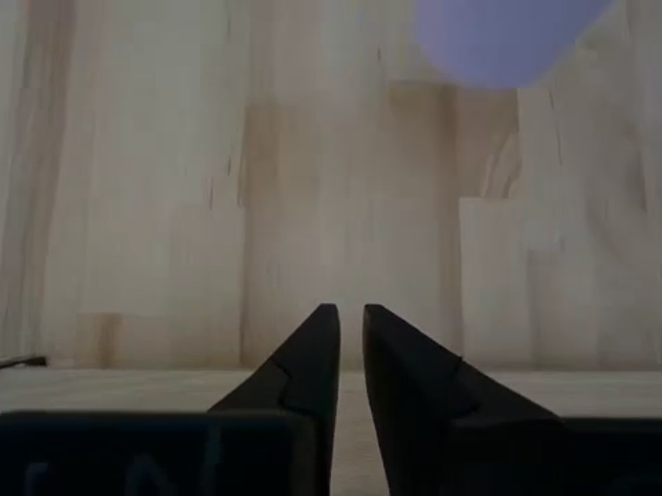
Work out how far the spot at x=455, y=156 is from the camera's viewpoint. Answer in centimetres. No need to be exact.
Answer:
30 centimetres
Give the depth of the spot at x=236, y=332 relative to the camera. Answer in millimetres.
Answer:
262 millimetres
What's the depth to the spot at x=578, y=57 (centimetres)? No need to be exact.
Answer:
33 centimetres
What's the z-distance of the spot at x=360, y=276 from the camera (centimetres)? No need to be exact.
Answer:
28 centimetres
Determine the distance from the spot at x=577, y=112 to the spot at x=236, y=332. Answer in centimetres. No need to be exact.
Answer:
28 centimetres
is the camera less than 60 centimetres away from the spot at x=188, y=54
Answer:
yes
